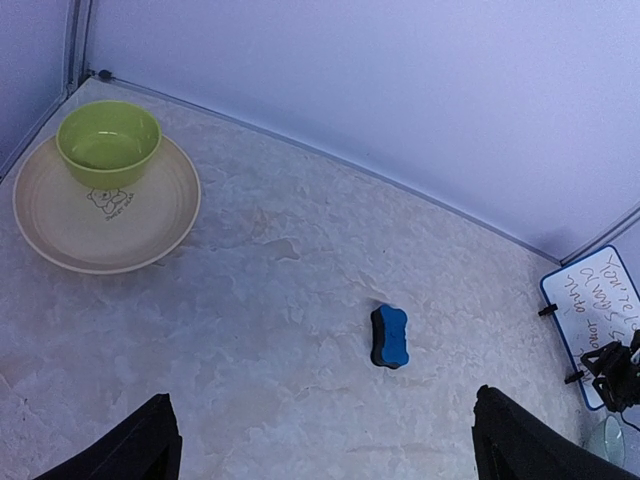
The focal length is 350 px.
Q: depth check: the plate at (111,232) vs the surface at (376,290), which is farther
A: surface at (376,290)
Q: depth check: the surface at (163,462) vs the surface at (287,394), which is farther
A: surface at (287,394)
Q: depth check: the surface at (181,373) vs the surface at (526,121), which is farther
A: surface at (526,121)
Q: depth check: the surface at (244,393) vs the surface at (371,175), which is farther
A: surface at (371,175)
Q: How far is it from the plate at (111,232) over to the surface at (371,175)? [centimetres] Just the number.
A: 41.4
